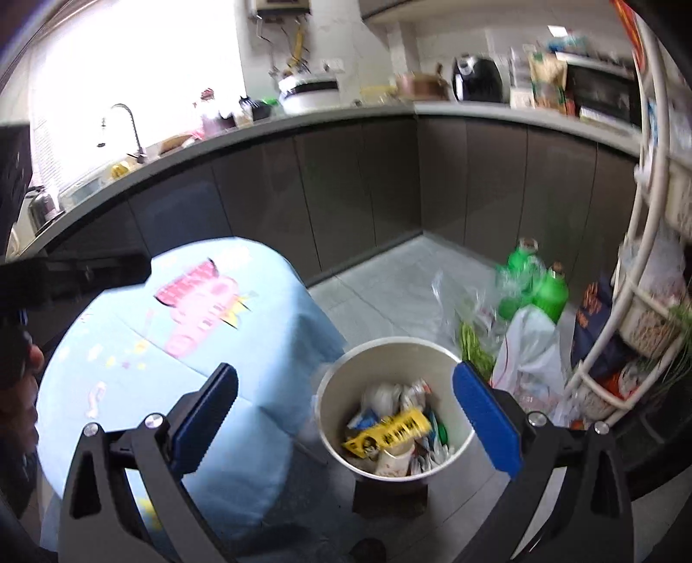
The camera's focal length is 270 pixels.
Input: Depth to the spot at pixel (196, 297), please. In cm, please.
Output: Approx. 34.4 centimetres.
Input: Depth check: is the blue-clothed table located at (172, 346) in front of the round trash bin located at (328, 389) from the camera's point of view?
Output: Yes.
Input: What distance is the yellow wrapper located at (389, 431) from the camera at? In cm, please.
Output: Approx. 33.0 centimetres.
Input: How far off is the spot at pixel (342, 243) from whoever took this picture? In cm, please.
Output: Approx. 128.3 centimetres.
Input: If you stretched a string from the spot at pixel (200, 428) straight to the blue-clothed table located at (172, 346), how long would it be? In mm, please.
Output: Approx. 254 millimetres.
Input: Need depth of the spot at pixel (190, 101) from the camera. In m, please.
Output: Approx. 0.968 metres.
